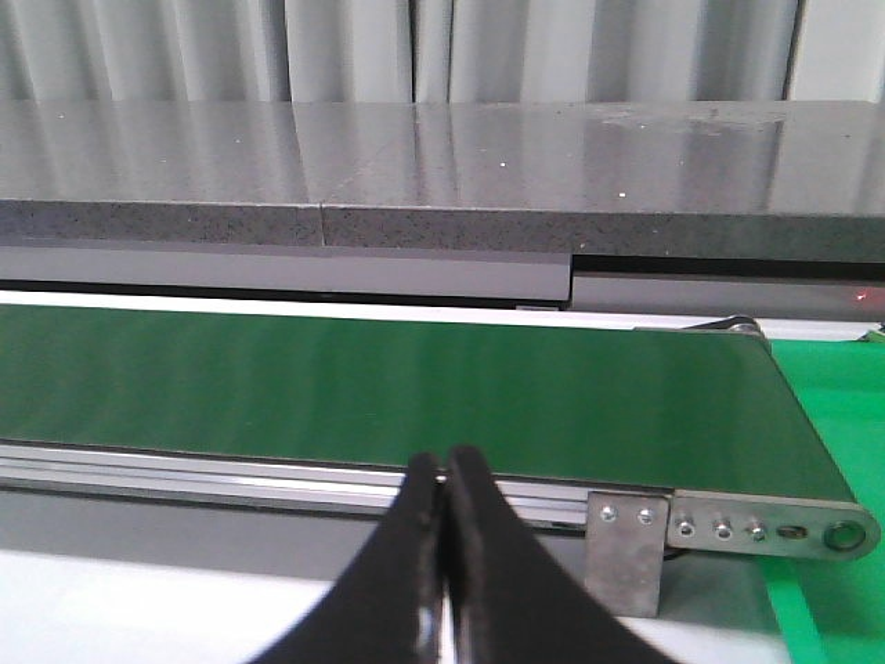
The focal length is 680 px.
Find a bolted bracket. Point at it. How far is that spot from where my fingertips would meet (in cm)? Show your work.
Where the fingertips would meet: pixel (455, 502), depth ≈ 11.7 cm
Bolted bracket: pixel (625, 519), depth ≈ 29.6 cm
Forward = object depth − fingertip depth = 29.6 − 11.7 = 17.9 cm
Right of the fingertips ≈ 7.8 cm
Down from the fingertips ≈ 5.6 cm
Distance = √(forward² + right² + down²) = √(17.9² + 7.8² + 5.6²) = 20.3 cm
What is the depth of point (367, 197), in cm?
62.6
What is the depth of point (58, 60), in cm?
127.6
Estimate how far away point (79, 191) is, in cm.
66.5
